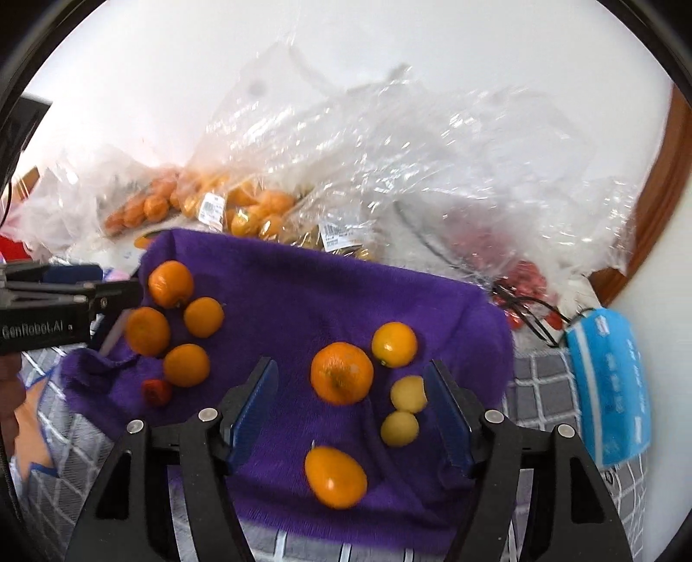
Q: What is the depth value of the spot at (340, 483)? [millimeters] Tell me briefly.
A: The depth of the spot at (340, 483) is 124 mm.
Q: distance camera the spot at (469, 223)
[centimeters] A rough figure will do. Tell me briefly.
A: The spot at (469, 223) sits 20 cm from the camera.
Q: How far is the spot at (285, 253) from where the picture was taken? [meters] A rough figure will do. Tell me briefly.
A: Measured from the camera, the spot at (285, 253) is 0.23 m away.
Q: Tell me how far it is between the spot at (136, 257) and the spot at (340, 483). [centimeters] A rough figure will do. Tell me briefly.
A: The 3D distance between the spot at (136, 257) and the spot at (340, 483) comes to 33 cm.
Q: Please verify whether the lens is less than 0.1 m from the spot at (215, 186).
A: nope
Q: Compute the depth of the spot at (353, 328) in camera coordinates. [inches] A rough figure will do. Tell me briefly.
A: The z-distance from the camera to the spot at (353, 328) is 9 in.
